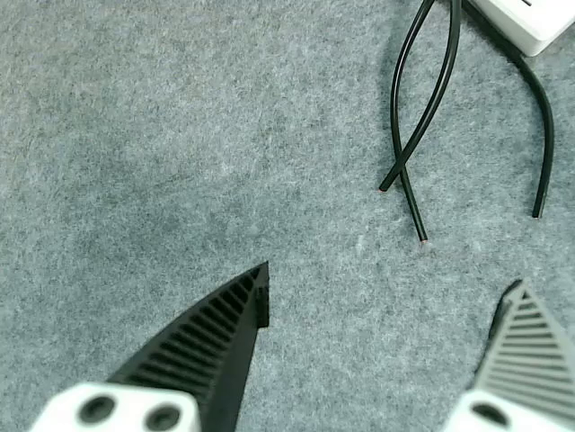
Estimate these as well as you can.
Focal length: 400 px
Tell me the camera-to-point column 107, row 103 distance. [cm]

Its depth is about 26.2 cm.

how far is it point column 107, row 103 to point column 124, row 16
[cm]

Looks like 5.7 cm.

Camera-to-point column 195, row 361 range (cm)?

Depth: 8.8 cm.

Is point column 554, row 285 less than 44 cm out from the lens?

yes

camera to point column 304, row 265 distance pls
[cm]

About 22.4 cm.

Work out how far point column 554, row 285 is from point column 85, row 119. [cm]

Approximately 28.5 cm.

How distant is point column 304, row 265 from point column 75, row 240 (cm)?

Straight line: 15.3 cm.

